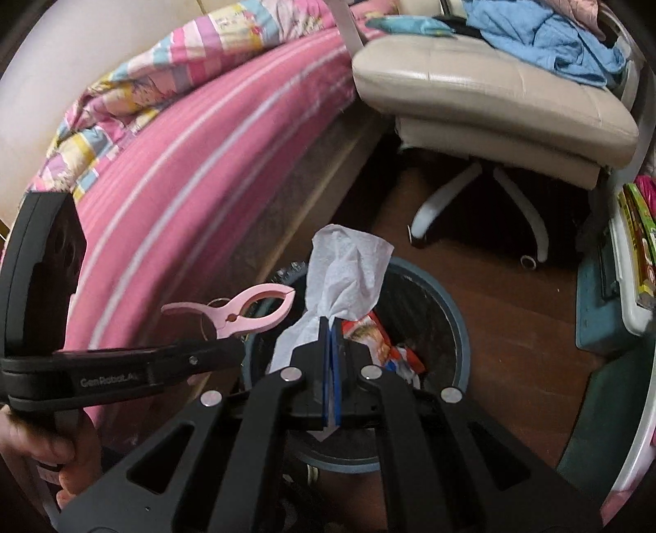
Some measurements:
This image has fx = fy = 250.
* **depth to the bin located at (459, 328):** 24.8 cm.
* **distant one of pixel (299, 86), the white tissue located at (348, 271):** Pixel (299, 86).
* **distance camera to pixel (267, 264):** 43.1 cm.
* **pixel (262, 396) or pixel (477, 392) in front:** Pixel (262, 396).
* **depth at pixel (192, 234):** 29.1 cm.
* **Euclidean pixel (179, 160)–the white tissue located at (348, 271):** 30.9 cm.
